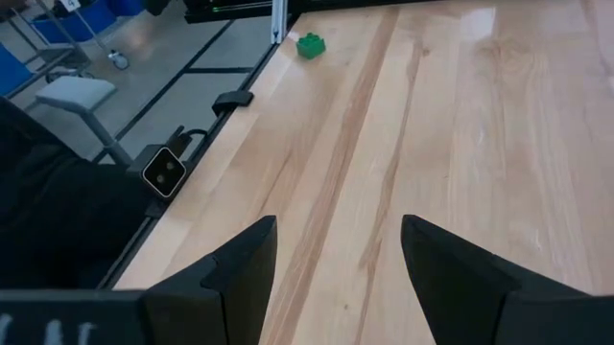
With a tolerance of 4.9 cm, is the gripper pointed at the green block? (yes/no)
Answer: no
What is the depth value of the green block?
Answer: 46.0 cm
